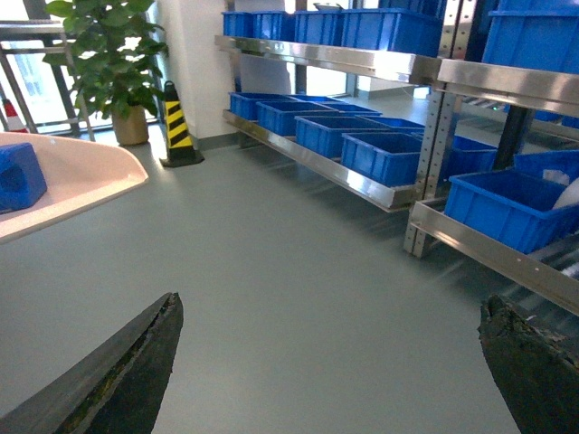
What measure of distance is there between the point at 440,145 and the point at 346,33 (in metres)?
0.64

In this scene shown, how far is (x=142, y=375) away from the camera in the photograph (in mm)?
79

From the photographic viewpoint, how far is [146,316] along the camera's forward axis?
0.09 m

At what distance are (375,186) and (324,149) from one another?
1.426 ft

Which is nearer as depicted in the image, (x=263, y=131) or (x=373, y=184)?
(x=373, y=184)

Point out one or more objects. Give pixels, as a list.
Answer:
- potted plant (112,63)
- striped yellow-black cone (179,127)

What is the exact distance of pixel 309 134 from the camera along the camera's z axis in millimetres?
2039

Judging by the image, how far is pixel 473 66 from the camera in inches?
44.76

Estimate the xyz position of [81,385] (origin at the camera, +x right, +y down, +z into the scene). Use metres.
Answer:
(-0.040, 0.030, 0.067)

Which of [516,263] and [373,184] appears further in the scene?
[373,184]

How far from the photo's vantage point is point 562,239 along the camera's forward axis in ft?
4.42

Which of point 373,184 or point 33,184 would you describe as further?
point 373,184

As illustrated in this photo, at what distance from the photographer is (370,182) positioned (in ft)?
5.45

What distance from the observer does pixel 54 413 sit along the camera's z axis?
6.1 cm

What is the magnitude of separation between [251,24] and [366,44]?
3.574 feet

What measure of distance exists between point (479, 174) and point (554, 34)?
0.56 meters

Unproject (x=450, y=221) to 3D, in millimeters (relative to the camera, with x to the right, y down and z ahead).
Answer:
(590, -15, 1372)

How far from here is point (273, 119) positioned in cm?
232.3
